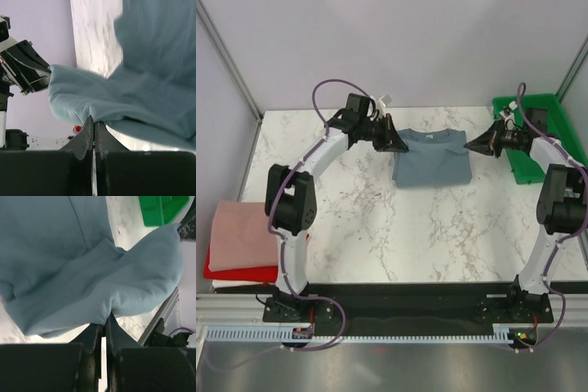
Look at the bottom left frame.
| closer: the blue cloth at (67,253) or the point at (132,377) | point at (132,377) |
| direct distance the point at (189,206)–the blue cloth at (67,253) (centimetres) | 52 |
| closest between the point at (73,315) and the point at (24,295) | point at (73,315) |
